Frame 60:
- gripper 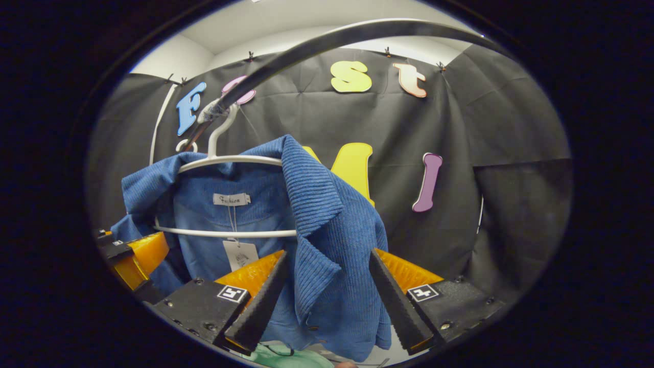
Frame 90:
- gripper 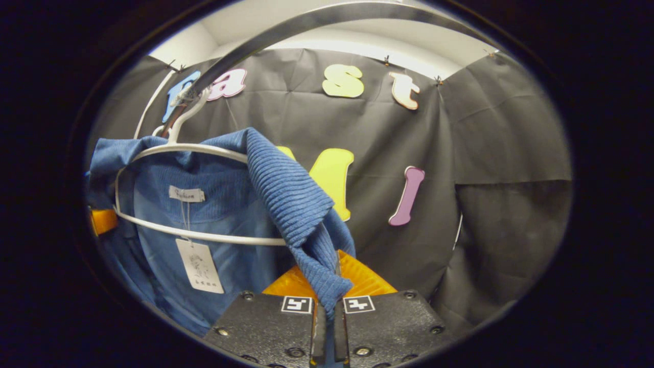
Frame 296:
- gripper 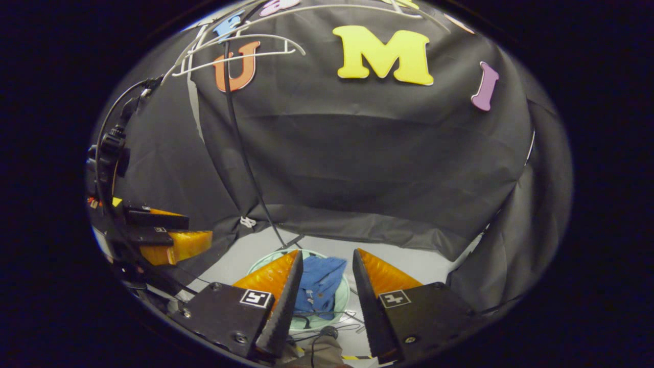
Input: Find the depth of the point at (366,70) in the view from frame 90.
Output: about 61.9 centimetres
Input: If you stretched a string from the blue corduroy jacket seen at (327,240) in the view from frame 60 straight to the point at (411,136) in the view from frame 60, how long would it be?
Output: about 66.4 centimetres
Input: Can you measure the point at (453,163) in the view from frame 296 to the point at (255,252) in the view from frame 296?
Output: about 138.8 centimetres
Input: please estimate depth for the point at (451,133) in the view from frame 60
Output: about 61.3 centimetres
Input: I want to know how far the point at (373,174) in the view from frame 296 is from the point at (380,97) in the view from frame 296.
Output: about 39.9 centimetres
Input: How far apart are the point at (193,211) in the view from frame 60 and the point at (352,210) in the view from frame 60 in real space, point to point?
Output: about 20.2 centimetres
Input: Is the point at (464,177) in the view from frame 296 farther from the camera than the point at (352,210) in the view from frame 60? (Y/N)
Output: Y
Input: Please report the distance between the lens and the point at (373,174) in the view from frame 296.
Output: about 75.3 centimetres
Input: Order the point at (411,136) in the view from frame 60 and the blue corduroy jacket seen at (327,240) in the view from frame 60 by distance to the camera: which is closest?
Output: the blue corduroy jacket seen at (327,240) in the view from frame 60
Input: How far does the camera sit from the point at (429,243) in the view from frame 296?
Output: about 94.7 centimetres
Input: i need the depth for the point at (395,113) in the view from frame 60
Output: about 59.5 centimetres
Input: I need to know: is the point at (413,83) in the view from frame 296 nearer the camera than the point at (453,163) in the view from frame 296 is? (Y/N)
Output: Y
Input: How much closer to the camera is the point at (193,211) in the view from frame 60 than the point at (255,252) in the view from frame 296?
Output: 88.3 centimetres
